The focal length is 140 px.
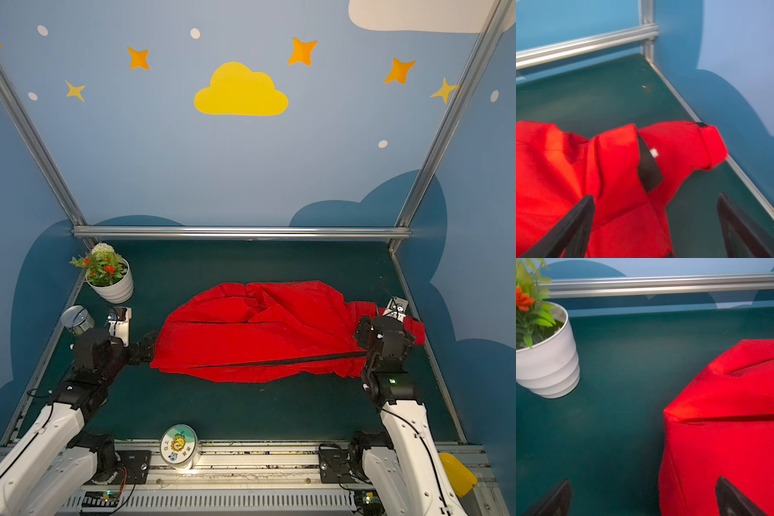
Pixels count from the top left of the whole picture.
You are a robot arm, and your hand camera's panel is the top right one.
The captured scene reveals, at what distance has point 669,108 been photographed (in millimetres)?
390

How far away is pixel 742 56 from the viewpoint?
0.741ft

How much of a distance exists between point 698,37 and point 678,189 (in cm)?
30.3

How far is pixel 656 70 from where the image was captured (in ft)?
1.613

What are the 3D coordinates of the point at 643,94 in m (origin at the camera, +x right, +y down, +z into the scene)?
(-0.004, -0.096, 0.419)

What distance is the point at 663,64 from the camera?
1.542 ft

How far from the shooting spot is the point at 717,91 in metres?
0.302

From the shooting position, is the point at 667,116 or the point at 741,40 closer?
the point at 741,40

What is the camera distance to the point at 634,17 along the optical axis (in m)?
0.437

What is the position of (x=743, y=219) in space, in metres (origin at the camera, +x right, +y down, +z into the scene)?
(0.048, 0.041, 0.071)

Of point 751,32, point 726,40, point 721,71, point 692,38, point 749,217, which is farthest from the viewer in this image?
point 692,38

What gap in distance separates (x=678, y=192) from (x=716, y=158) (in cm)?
9.3

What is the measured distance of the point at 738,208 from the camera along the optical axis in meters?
0.077

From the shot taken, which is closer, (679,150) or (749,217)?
(749,217)

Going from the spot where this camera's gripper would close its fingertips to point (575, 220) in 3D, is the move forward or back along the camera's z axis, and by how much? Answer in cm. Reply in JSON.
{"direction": "back", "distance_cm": 1.8}

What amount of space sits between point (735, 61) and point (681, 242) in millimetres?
299

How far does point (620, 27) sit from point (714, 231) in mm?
539

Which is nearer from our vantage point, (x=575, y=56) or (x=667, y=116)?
(x=667, y=116)

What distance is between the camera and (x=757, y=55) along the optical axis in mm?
202

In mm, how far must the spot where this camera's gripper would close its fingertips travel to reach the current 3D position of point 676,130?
197

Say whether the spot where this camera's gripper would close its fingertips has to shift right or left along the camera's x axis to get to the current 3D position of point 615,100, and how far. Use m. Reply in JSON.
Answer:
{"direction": "left", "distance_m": 0.086}

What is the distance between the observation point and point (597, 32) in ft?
1.431

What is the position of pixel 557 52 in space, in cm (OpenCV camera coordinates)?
(-23.9, -19.7, 39.6)

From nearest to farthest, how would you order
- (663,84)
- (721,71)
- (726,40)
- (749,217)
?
(749,217), (726,40), (721,71), (663,84)

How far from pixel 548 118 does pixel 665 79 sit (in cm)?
35.1

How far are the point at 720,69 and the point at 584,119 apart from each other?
13.10 inches

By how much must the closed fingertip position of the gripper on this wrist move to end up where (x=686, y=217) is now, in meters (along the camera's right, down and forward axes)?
(0.069, 0.100, 0.162)
